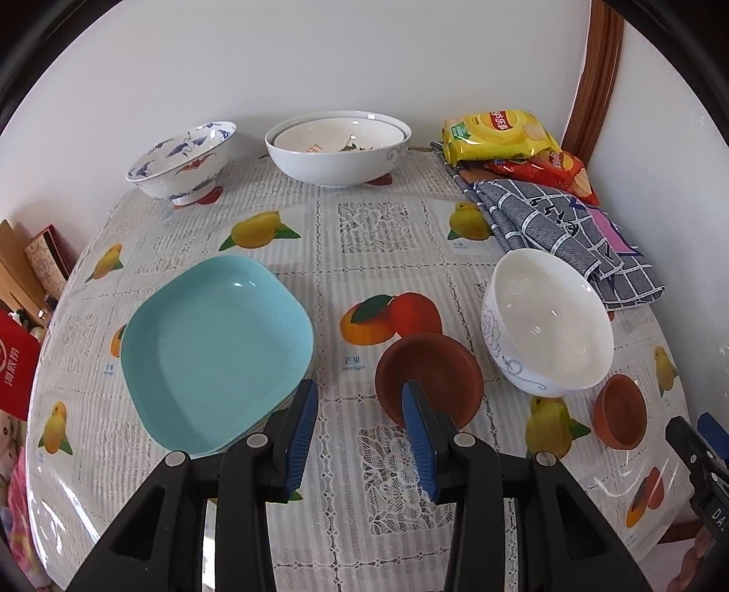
**Question:** Which object lies further away from the lens, the point at (130, 374) or the point at (433, 151)?
**Answer:** the point at (433, 151)

**Question:** Looking at this photo, what's the depth of the point at (257, 366), in centimeters?
**Answer:** around 19 centimeters

**Question:** So how far away from us is the point at (395, 390) in this picture, in centimeters?
**Answer:** around 17 centimeters

**Question:** what's the gap in depth from the point at (326, 498) to the point at (280, 120)
[centimeters]
**Answer:** around 22 centimeters

**Question:** The point at (211, 175) — depth, in centimeters?
**Answer:** around 30 centimeters

**Question:** Determine the distance from the point at (395, 390) to the point at (433, 151). [centimeters]
**Answer:** around 44 centimeters

